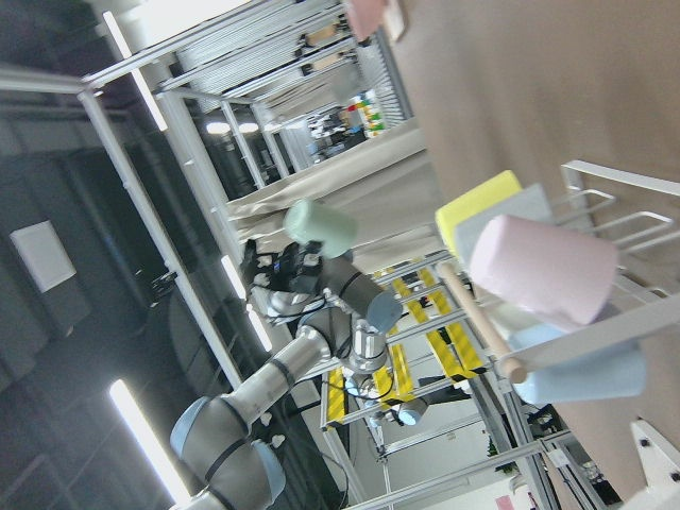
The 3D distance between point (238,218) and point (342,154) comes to 21 inches.
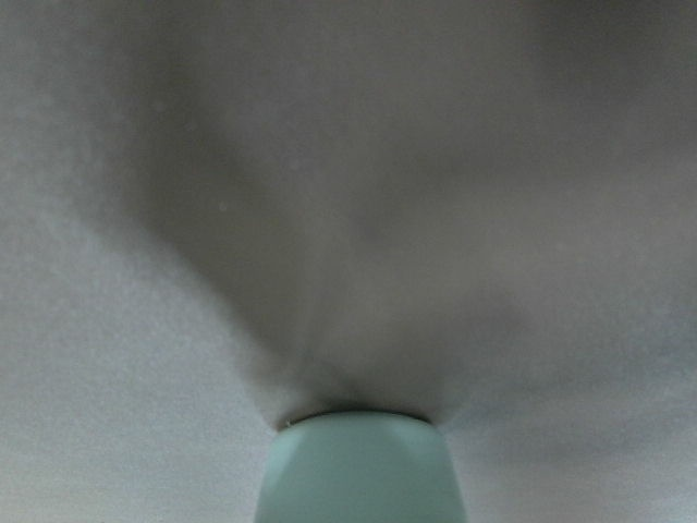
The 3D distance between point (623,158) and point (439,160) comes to 1 inch.
